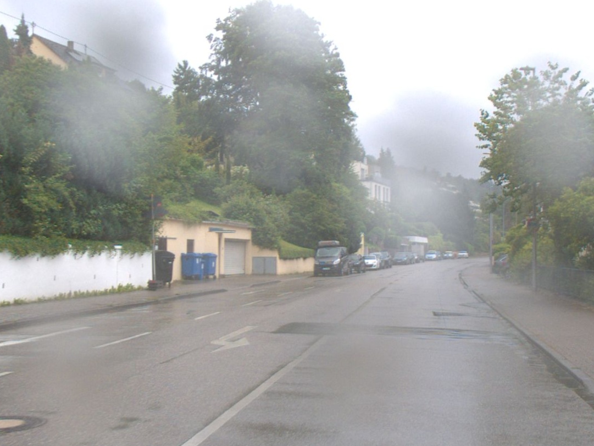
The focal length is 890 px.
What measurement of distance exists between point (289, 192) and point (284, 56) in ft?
36.5

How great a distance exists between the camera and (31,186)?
24558 millimetres

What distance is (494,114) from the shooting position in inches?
1155

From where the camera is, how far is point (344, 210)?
79548 mm

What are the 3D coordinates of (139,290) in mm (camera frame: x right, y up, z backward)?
(-5955, -2412, -33443)

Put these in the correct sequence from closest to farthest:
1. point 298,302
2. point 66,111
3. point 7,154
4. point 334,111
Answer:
point 7,154, point 298,302, point 66,111, point 334,111

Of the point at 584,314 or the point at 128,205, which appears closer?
the point at 584,314

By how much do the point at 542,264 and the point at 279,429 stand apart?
30303 mm

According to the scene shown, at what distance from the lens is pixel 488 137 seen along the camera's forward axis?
95.1ft

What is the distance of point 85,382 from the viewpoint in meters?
10.1

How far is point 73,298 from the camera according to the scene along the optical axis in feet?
90.7

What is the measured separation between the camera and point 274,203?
64199mm

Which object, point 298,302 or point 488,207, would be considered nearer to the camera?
point 298,302

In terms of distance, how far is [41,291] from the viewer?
25.6 metres

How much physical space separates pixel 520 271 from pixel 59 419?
37.2 metres

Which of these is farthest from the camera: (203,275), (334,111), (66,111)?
(334,111)

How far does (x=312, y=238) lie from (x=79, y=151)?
44828 mm

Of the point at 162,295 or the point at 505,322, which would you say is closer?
the point at 505,322

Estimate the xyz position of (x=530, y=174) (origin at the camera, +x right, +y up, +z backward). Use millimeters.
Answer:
(7965, 1569, -30492)

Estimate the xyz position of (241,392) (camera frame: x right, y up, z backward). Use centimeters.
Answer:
(-59, -172, -937)

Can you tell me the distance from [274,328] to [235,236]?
123 ft

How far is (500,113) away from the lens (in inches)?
1146

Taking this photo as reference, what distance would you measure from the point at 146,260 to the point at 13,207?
1060 cm
